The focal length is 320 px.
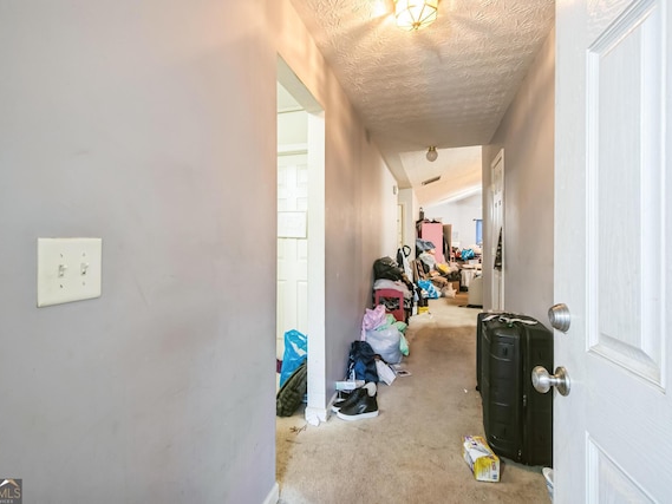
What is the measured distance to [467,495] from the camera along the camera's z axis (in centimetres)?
159

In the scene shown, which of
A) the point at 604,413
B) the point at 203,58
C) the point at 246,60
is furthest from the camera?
the point at 246,60

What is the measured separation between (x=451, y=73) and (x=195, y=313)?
7.67ft

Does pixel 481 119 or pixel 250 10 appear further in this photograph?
pixel 481 119

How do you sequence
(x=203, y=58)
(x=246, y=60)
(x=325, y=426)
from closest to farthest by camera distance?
(x=203, y=58) → (x=246, y=60) → (x=325, y=426)

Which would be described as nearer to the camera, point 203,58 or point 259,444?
point 203,58

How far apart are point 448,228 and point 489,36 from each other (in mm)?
9703

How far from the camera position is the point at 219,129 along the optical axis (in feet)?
3.51

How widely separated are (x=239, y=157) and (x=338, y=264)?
1.46 m

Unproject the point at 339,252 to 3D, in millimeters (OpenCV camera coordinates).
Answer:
(23, 1, 2561)

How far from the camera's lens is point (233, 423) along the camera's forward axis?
3.86 ft

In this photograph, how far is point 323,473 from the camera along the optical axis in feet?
5.60

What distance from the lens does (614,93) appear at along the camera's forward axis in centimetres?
62

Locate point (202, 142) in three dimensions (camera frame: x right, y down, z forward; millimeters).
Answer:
(-415, -340, 989)

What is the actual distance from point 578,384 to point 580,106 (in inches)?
23.8

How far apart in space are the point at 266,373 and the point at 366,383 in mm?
1511

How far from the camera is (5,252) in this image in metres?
0.51

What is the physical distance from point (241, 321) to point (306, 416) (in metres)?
1.34

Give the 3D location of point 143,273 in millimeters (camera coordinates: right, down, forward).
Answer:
(-479, 53, 787)

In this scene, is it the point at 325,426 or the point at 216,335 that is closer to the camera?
the point at 216,335

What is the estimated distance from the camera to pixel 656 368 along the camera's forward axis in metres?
0.52

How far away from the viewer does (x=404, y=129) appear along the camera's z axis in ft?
11.5

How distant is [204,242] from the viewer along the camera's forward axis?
3.32ft
